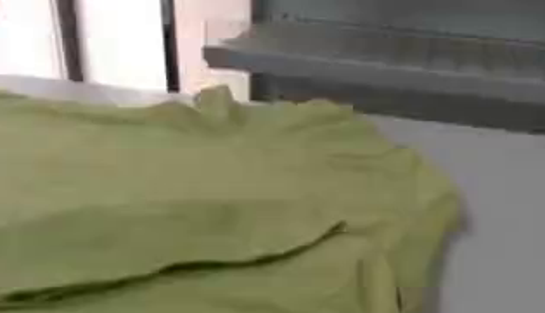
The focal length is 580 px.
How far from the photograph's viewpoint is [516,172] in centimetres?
40.4

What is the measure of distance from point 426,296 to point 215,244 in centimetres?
11.2

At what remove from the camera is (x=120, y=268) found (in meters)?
0.281

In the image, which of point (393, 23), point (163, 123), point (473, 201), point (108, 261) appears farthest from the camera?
point (393, 23)

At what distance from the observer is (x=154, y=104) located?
0.525 metres

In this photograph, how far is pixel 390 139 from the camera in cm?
46.7

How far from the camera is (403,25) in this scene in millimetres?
1389

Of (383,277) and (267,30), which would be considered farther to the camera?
(267,30)

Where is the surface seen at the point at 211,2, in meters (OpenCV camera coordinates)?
(-0.161, -0.432, 1.750)

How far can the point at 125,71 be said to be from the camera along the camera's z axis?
1.945 meters

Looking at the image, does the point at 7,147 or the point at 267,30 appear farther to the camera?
the point at 267,30

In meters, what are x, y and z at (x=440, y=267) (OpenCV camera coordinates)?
(0.085, 0.056, 0.280)

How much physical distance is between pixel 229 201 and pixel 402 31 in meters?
1.101

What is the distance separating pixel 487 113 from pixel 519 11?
24.3 centimetres

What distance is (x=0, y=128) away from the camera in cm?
48.0

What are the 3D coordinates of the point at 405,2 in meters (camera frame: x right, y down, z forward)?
(0.317, -0.362, 1.371)

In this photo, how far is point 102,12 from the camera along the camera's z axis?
190.8cm

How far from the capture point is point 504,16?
1307 mm

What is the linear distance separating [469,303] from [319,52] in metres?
0.928

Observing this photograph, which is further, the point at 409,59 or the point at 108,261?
the point at 409,59

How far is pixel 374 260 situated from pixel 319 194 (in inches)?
3.63

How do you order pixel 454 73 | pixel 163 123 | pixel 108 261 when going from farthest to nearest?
pixel 454 73 → pixel 163 123 → pixel 108 261

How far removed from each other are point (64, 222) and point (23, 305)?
0.064 m
